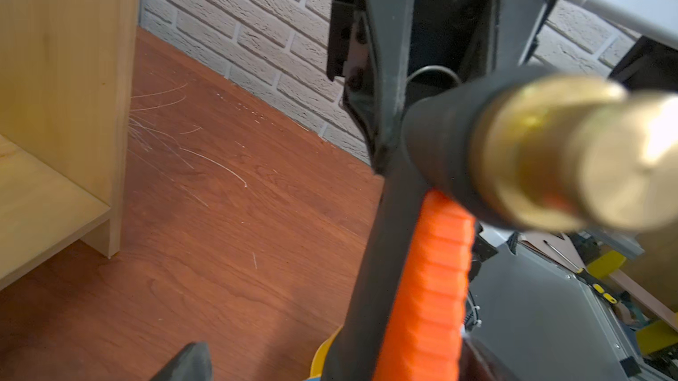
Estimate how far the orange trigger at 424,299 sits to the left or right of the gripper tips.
2.2cm right
